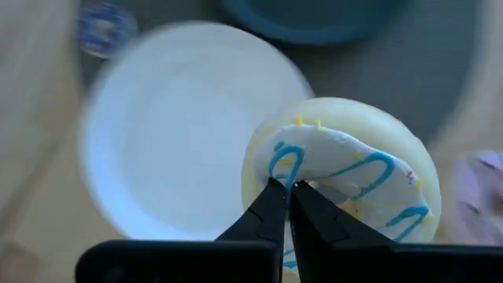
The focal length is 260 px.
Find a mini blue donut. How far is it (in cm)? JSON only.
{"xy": [107, 27], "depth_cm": 23.6}
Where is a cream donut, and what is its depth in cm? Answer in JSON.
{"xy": [334, 142], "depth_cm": 9.2}
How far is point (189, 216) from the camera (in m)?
0.21
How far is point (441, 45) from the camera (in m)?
0.23
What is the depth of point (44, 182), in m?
0.24
